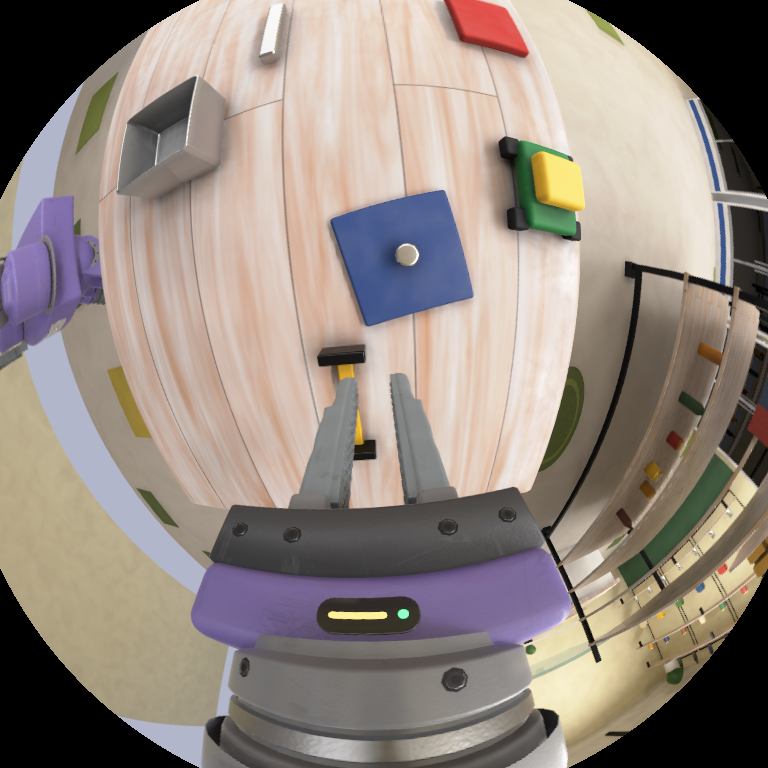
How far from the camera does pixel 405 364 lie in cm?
32.5

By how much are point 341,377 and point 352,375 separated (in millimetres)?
14

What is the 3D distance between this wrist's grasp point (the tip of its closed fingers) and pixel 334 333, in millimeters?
160

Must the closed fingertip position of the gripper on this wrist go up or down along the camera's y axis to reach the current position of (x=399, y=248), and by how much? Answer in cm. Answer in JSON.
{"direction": "up", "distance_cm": 14.3}

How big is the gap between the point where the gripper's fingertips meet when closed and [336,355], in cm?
12.9

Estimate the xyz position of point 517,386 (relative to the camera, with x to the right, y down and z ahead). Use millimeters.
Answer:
(197, 4, 345)

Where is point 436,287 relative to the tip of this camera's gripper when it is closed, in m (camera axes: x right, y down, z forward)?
(0.067, -0.113, 0.108)

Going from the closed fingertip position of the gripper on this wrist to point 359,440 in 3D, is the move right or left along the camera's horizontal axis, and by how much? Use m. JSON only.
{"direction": "left", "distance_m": 0.028}

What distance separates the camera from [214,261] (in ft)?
0.831

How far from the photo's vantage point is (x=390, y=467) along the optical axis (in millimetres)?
401

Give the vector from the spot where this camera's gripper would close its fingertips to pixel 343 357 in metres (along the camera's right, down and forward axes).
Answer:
(-0.039, -0.032, 0.117)

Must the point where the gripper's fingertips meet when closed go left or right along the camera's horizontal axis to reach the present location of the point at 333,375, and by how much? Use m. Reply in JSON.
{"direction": "left", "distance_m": 0.059}

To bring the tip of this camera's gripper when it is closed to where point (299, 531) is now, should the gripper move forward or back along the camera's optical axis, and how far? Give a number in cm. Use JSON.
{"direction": "back", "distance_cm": 11.5}

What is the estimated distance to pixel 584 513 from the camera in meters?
2.031

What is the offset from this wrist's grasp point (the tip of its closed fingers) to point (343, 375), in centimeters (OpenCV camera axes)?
(-4.4, -1.2, 14.8)

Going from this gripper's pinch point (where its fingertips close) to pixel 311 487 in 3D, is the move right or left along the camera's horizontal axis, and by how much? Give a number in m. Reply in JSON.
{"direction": "left", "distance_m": 0.018}

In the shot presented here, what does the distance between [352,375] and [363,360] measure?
37 mm

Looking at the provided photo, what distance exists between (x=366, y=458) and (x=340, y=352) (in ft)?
0.511

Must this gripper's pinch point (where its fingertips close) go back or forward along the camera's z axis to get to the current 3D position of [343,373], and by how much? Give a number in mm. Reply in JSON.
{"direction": "forward", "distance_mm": 147}

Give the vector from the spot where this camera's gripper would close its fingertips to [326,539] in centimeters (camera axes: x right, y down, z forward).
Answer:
(-0.7, 3.4, -11.7)
